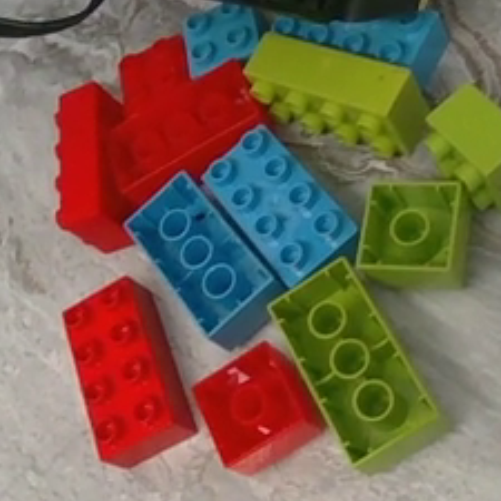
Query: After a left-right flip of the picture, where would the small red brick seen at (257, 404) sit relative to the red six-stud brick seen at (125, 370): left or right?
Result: Left
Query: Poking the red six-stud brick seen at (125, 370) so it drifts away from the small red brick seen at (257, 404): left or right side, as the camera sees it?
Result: Right
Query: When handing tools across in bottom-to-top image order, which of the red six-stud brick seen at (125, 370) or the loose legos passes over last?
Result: The loose legos
